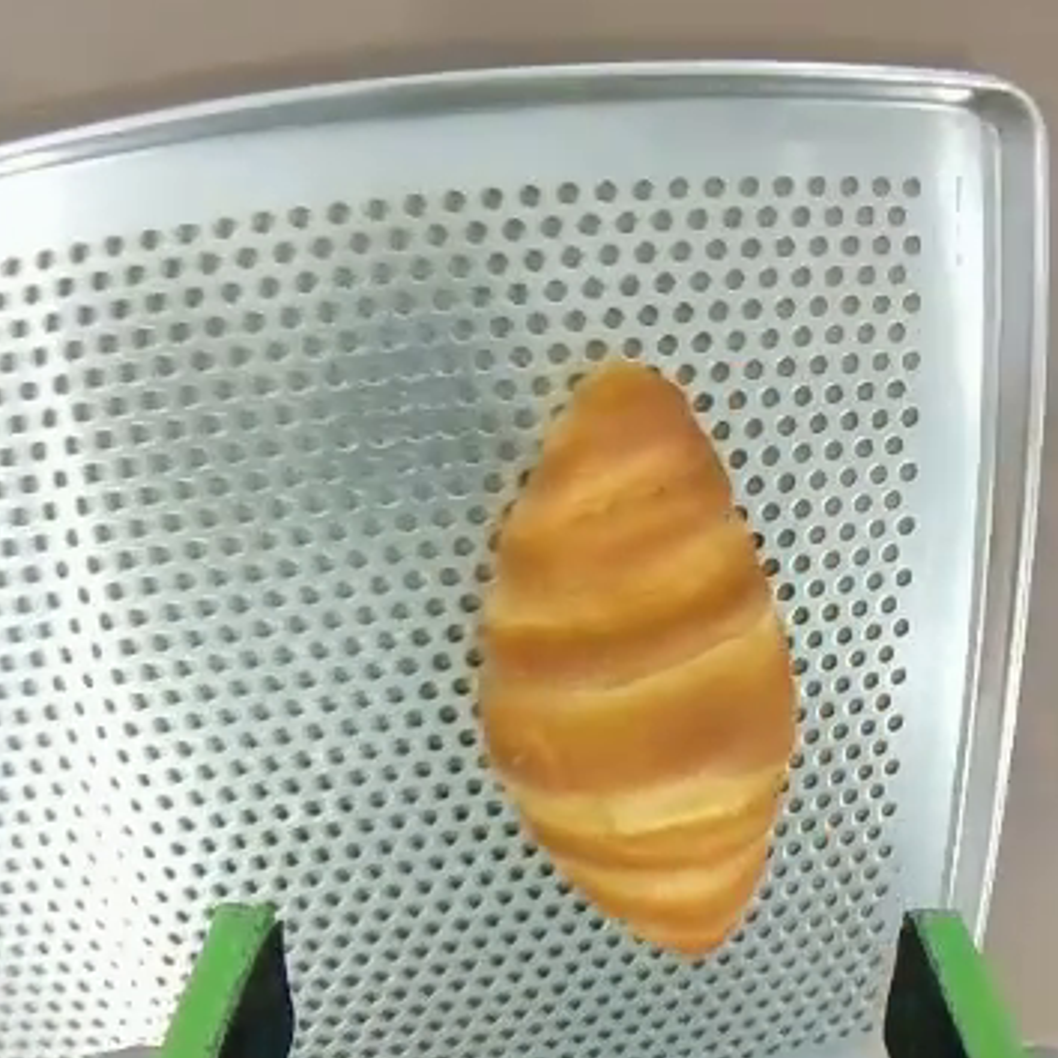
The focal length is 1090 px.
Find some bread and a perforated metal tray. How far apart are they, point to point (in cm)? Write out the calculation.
Bread: at (635, 653), depth ≈ 21.6 cm
Perforated metal tray: at (82, 488), depth ≈ 22.5 cm
Offset across the image ≈ 12.8 cm
Depth offset = 22.5 - 21.6 = 0.9 cm
Total distance = √(offset across the image² + depth offset²) = √(12.8² + 0.9²) = 12.8 cm
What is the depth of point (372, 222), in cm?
21.6
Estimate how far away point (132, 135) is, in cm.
19.6
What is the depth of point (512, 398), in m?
0.237
